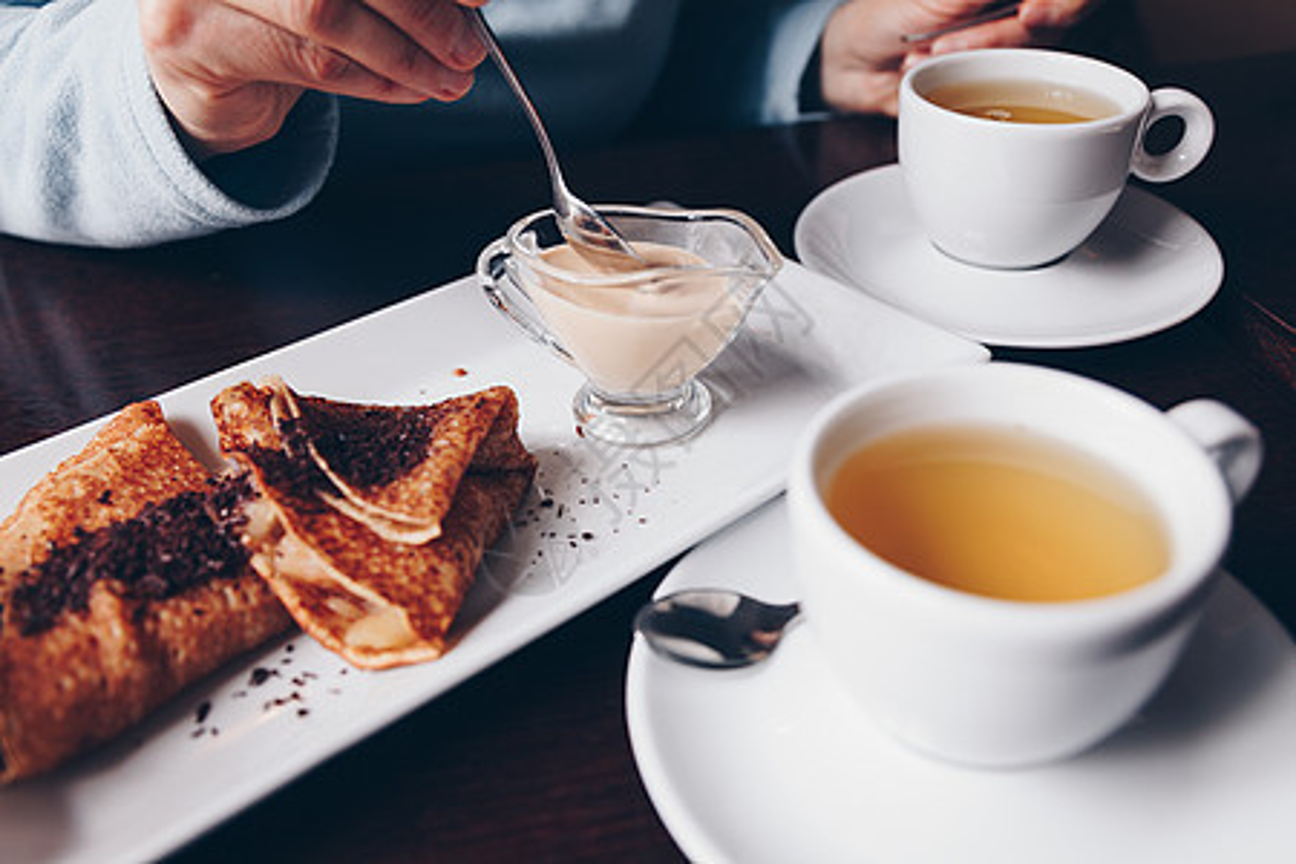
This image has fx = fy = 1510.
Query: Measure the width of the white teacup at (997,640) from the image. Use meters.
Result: 0.087 meters
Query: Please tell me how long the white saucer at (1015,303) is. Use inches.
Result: 6.4 inches
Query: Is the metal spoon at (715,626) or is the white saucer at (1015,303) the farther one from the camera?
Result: the white saucer
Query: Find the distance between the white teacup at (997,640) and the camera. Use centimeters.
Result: 31.1 centimeters
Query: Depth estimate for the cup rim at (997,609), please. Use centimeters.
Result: 31.1 centimeters
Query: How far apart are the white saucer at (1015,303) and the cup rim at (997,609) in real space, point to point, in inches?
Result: 10.9 inches
